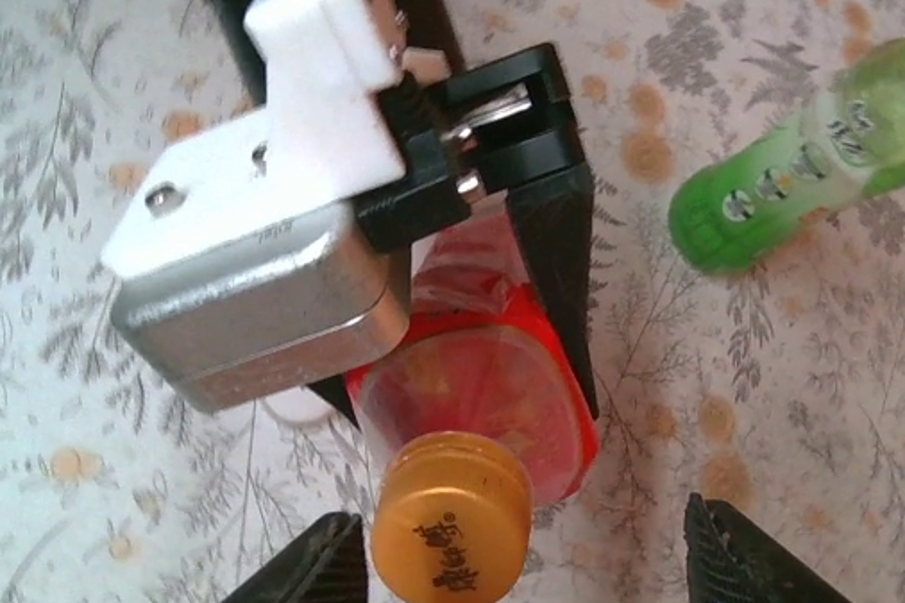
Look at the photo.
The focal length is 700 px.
Question: Sorting objects by depth in ascending order, with depth measured from the camera, which comes last, the orange cap located at (456,510) or the green bottle located at (900,117)?
Answer: the green bottle

Question: Scanning the photo from top to bottom, do you reach the orange cap located at (456,510) after the green bottle located at (900,117)?
Answer: yes

Question: Scanning sideways across the image, starting from which edge, left or right, would the floral cloth located at (821,390) turn up sooner?
Answer: right

Question: If this image loads line by line from the top down, which of the green bottle located at (900,117) or the orange cap located at (456,510) appears on screen first?
Answer: the green bottle

Question: Which appears later when sweeping across the photo from left to right, the orange cap located at (456,510) or the green bottle located at (900,117)?
Answer: the green bottle

Question: If the gripper moved a little to the left in this view, would it get closer to the green bottle located at (900,117)?
Answer: no

